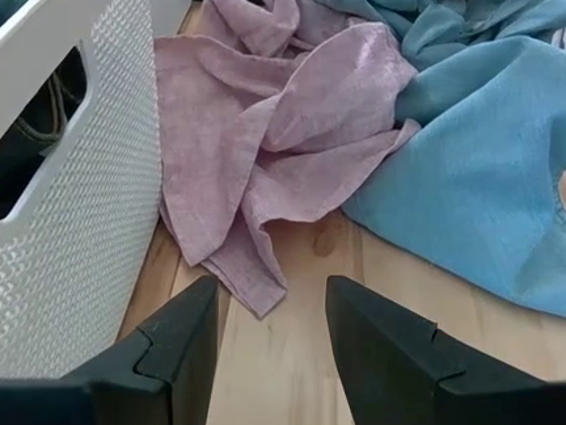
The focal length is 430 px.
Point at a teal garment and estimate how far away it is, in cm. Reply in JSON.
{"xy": [518, 105], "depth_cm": 25.6}
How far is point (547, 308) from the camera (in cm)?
29.5
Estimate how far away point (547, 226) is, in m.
0.285
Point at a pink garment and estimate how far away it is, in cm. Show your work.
Location: (279, 63)
Endpoints: (171, 230), (342, 16)
Size in pixels = √((342 − 171)² + (230 − 16)²) = 274 px
Real size ≈ 23.9 cm
Distance = focal length × real size ÷ size in pixels = 430 × 23.9 ÷ 274 = 37.5 cm
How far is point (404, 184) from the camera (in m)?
0.298
